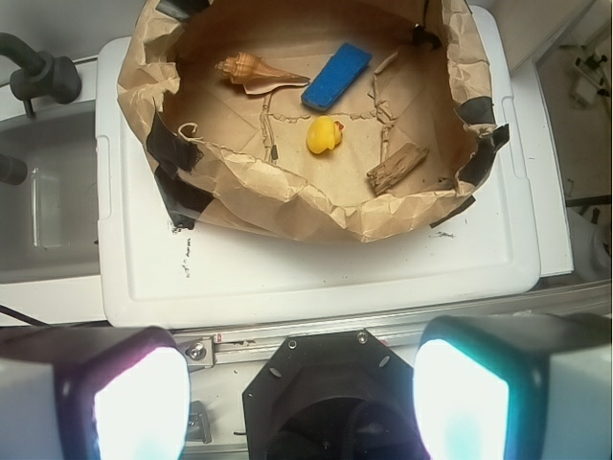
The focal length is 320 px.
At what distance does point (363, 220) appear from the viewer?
177mm

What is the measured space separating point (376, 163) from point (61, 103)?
0.341m

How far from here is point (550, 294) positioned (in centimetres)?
27.6

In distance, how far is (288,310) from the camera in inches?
11.18

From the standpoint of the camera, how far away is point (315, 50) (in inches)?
11.77

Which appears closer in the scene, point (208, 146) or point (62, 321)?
point (208, 146)

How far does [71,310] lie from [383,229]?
0.307 m

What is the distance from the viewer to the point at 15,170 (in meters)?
0.264

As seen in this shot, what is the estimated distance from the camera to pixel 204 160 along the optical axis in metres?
0.179

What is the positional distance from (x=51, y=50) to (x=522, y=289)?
53.5 cm

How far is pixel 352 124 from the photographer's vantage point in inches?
11.59

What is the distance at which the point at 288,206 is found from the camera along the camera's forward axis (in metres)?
0.181

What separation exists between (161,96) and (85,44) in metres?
0.229

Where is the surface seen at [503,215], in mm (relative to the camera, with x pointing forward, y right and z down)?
(283, 196, -18)

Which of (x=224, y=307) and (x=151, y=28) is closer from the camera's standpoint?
(x=151, y=28)

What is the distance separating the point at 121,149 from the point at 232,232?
14.2 centimetres

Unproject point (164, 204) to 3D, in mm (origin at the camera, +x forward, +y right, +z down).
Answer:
(299, -121, -29)

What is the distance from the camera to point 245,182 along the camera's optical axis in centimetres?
17.7

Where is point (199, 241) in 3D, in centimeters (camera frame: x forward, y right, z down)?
(29.4, -8.5, 0.6)

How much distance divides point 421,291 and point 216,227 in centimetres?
19.5

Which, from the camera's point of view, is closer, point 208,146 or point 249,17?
point 208,146
